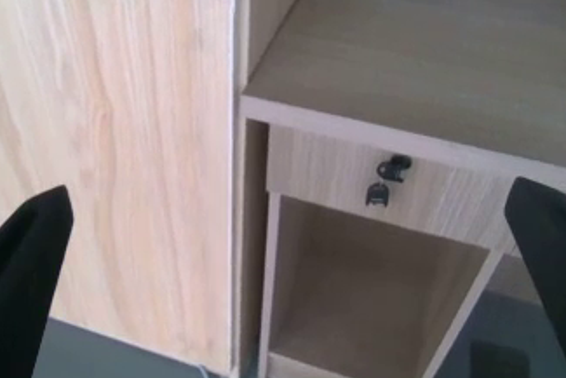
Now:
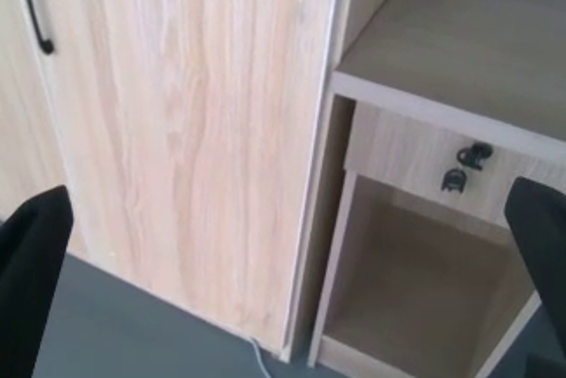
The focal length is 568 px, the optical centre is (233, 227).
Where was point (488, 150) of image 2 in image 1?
[407, 162]
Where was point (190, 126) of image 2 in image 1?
[101, 161]
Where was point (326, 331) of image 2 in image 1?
[272, 348]
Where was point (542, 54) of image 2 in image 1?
[449, 57]
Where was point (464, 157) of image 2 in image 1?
[384, 171]
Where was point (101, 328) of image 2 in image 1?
[39, 373]
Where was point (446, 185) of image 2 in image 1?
[370, 199]
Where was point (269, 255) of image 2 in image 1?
[202, 282]
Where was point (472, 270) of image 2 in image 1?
[409, 266]
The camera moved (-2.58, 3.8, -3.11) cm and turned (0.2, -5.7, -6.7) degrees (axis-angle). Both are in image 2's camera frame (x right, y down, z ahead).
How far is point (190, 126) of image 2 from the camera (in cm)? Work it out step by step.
Same point in image 1: (101, 161)
Lens distortion: small
Corrected for the turn = (101, 161) rotated by (-0.2, 5.7, 6.7) degrees = (168, 153)
Disparity in y = 153 - 126 = 27 px
Pixels from centre = 153 - 227 = -74 px
Depth = (focal length * move down - pixels from centre * move ahead) / disparity = (568 * 3.8 - (-74) * (-3.11)) / 27 = (2158.4 - 230.14) / 27 = 1928.26 / 27 = 71.4 cm
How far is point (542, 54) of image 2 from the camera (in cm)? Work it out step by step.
Same point in image 1: (449, 57)
Lens distortion: small
Corrected for the turn = (449, 57) rotated by (-0.2, 5.7, 6.7) degrees = (536, 82)
Disparity in y = 82 - 54 = 28 px
Pixels from centre = 82 - 227 = -145 px
Depth = (focal length * move down - pixels from centre * move ahead) / disparity = (568 * 3.8 - (-145) * (-3.11)) / 28 = (2158.4 - 450.95) / 28 = 1707.45 / 28 = 61.0 cm
